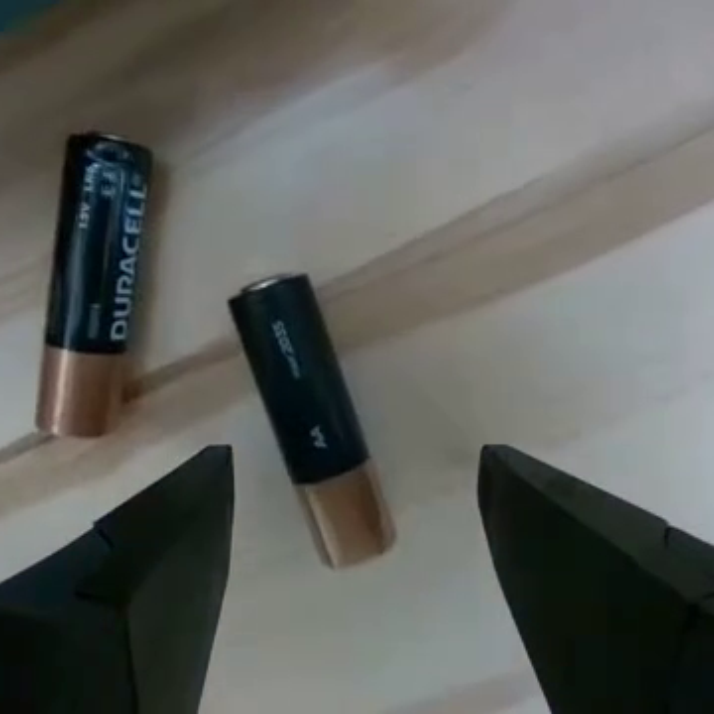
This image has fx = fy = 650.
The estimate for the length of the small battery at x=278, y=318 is 55 mm.
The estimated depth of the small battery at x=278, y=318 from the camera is 110 mm.
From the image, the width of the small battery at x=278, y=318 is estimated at 14 mm.
